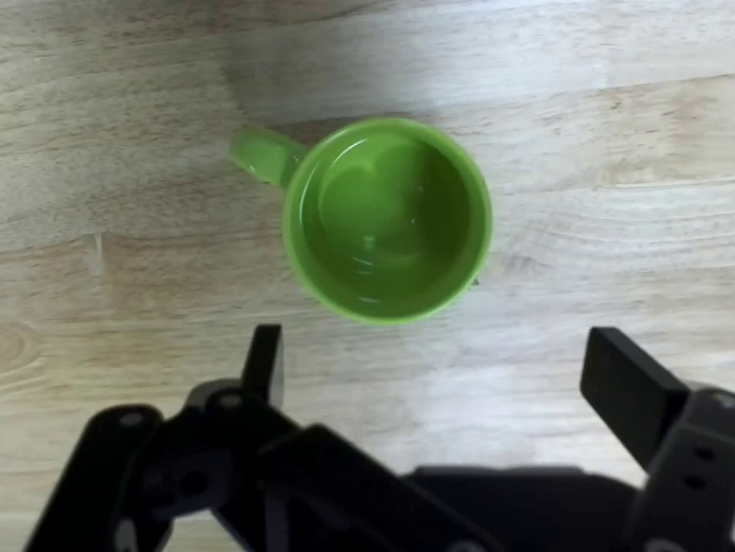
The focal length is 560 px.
Q: Tell me how wide the green loop handle is. No need to be exact.
A: 21mm
